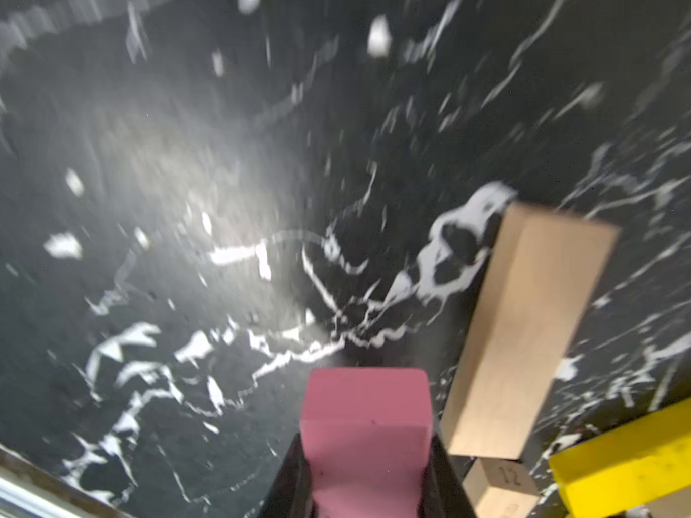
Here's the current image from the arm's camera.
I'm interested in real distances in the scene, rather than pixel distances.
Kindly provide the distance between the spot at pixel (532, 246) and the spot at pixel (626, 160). Looks like 4.3cm.
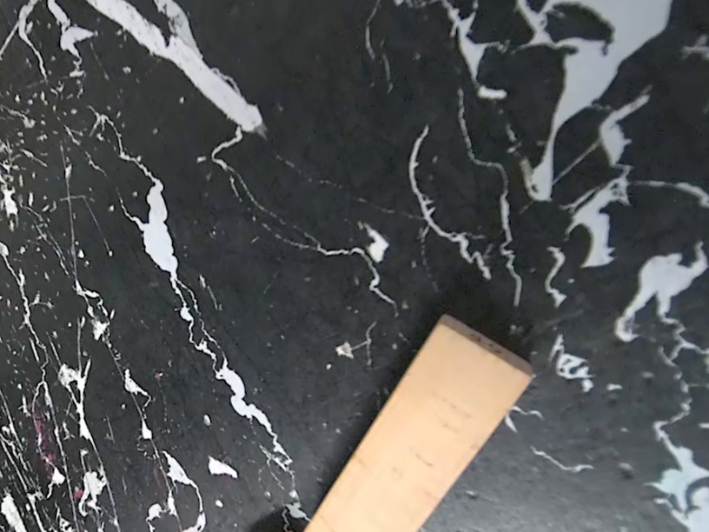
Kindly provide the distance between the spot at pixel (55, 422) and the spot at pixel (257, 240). Looks like 11.3cm.
